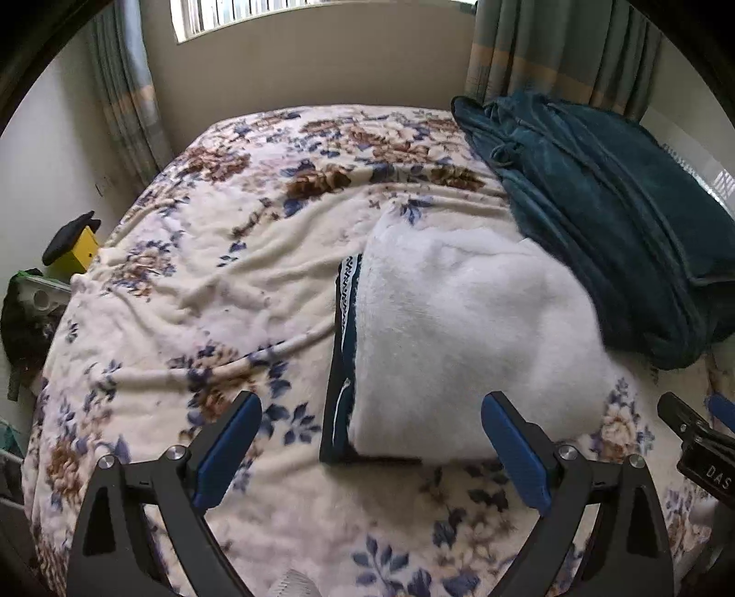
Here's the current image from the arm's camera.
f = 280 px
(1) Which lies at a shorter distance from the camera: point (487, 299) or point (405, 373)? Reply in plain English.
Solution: Point (405, 373) is nearer the lens.
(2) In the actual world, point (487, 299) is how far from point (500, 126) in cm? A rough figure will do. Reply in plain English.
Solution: ~67 centimetres
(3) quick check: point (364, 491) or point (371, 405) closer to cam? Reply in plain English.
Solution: Point (371, 405) is closest.
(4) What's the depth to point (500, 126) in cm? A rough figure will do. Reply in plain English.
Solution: 61 centimetres or so.
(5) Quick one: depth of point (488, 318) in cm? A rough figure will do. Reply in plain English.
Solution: Depth: 24 centimetres.
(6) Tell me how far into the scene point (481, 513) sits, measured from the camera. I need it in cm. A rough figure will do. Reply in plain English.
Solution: The depth is 26 centimetres.
